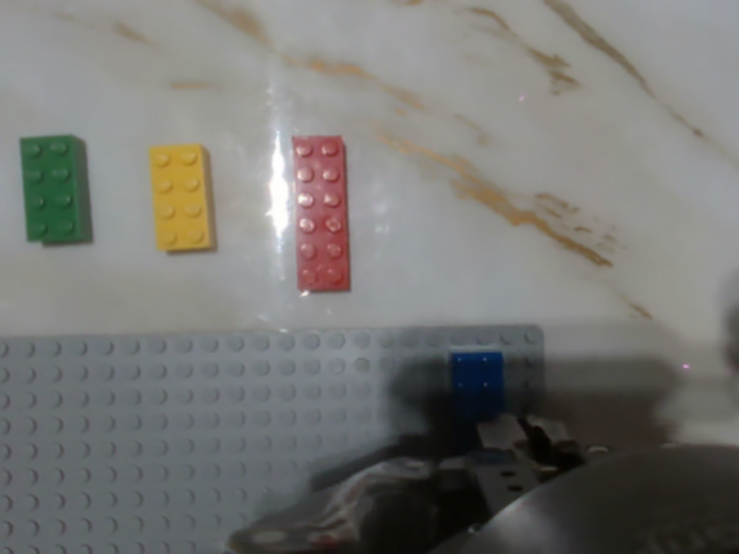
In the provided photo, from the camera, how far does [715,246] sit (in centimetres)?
22.8

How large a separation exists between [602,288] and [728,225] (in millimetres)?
47

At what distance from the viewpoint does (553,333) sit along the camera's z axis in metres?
0.226

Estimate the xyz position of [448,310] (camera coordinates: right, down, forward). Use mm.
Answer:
(26, 11, 226)

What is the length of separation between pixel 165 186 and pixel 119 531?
0.108 meters

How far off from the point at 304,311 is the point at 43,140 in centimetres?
9.4

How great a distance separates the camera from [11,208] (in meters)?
0.225

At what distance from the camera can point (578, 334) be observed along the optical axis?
0.227 m

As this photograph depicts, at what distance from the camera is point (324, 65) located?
0.227m

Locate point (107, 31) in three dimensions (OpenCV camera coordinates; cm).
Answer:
(-8.3, -7.8, 22.6)

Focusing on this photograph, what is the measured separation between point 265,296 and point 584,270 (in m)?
0.104

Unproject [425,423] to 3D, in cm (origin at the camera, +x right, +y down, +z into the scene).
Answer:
(1.8, 4.7, 22.3)

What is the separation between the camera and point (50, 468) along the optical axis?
0.221m

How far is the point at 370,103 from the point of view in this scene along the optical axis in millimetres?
227

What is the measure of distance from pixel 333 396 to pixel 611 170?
11.8 cm

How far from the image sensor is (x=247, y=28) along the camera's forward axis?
0.227 metres

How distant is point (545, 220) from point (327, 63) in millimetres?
88

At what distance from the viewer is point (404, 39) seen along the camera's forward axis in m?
0.227
